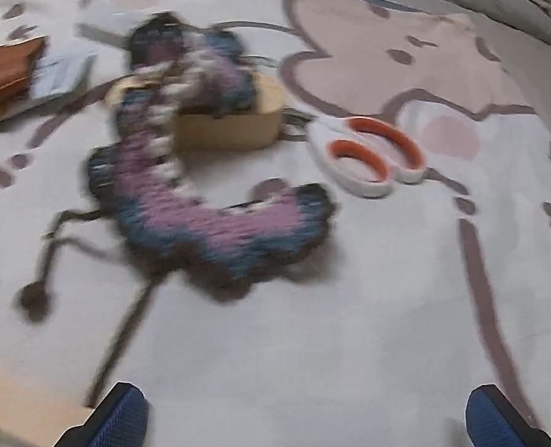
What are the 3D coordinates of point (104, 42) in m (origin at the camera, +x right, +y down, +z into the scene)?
(-0.093, -0.101, 0.175)

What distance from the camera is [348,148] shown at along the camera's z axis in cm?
19.1

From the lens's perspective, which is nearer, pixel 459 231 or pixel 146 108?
pixel 146 108

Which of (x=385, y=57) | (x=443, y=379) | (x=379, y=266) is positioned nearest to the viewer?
(x=443, y=379)

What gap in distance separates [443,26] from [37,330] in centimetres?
43.2

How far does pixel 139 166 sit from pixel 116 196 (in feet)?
0.047

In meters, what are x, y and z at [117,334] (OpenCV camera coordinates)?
(-0.053, 0.035, 0.115)

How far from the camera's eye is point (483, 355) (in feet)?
0.419

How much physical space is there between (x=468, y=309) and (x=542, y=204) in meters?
0.109

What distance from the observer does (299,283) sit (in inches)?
5.47

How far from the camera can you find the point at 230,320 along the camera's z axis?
0.411ft

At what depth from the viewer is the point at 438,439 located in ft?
0.348

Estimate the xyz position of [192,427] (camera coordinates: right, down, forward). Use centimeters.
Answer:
(-2.6, 6.0, 10.1)

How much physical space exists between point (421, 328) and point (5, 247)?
17.0cm

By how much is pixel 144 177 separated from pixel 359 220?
9.2 centimetres

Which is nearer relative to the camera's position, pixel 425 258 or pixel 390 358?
pixel 390 358

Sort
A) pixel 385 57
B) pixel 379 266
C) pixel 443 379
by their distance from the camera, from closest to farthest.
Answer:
1. pixel 443 379
2. pixel 379 266
3. pixel 385 57

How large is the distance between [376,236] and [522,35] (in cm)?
68.3

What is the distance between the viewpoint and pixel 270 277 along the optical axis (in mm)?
138

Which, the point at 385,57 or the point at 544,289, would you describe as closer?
the point at 544,289

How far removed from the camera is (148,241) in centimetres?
12.4

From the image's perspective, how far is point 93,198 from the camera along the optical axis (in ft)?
0.442

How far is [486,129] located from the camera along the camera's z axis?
0.234 m
